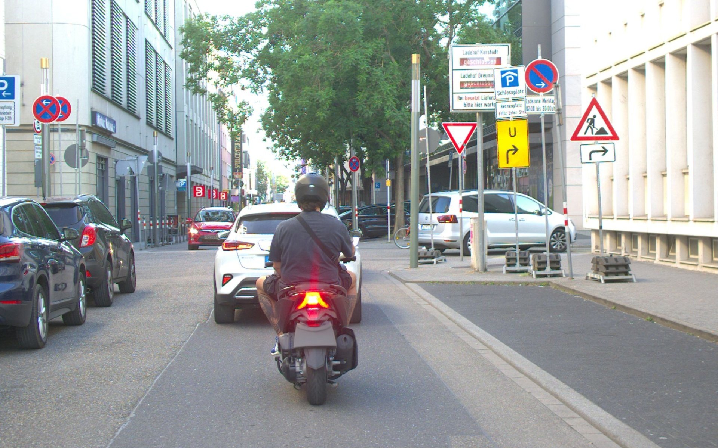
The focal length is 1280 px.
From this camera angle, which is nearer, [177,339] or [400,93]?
[177,339]

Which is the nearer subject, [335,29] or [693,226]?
[693,226]

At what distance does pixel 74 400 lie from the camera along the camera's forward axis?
9.91 m

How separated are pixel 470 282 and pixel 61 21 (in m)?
25.0

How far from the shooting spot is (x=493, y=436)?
8501mm

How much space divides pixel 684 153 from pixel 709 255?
2.17 metres

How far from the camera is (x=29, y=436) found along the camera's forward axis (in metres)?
8.44

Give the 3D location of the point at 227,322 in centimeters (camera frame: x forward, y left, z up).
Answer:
(1553, 156, -125)

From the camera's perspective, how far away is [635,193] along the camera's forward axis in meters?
26.9

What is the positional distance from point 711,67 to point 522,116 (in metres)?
3.61

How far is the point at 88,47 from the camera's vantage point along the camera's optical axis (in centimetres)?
4352

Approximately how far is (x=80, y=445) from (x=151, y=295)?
13.0 m

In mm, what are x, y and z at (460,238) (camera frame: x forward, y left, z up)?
(32717, -2644, -482)

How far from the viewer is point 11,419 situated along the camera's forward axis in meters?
9.16

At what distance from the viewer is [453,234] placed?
32.7m

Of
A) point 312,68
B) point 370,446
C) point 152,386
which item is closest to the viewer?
point 370,446

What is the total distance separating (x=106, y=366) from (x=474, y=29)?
110 feet

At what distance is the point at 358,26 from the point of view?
142 feet

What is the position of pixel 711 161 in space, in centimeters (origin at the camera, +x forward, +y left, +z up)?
(2173, -602, 98)

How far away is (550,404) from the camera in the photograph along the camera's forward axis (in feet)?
32.3

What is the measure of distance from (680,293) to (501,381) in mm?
7938

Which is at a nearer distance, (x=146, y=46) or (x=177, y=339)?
(x=177, y=339)

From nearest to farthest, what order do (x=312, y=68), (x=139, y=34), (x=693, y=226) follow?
(x=693, y=226) < (x=312, y=68) < (x=139, y=34)
